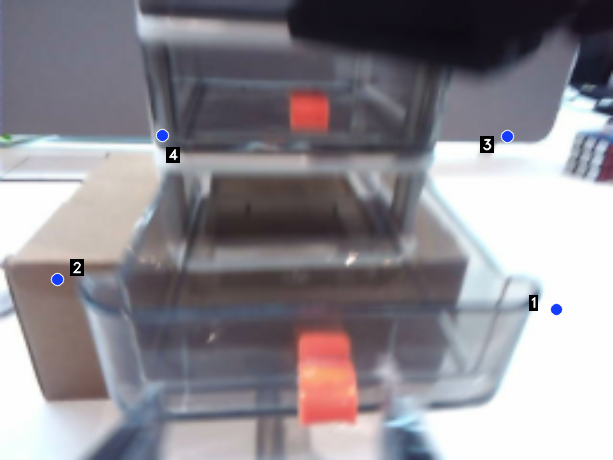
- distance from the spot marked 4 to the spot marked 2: 3.5 in
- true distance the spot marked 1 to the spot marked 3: 15.2 in
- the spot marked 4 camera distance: 7.6 in
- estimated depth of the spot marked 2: 8.3 in
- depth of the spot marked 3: 26.2 in
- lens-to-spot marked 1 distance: 14.0 in
